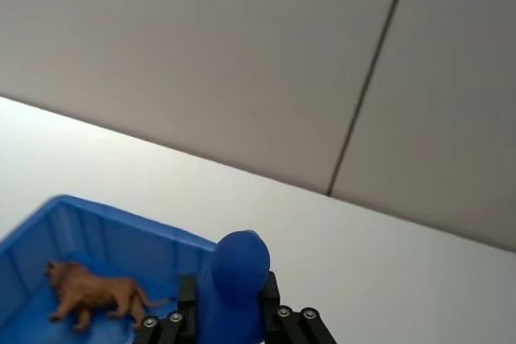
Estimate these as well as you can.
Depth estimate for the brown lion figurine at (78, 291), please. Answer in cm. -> 31.3 centimetres
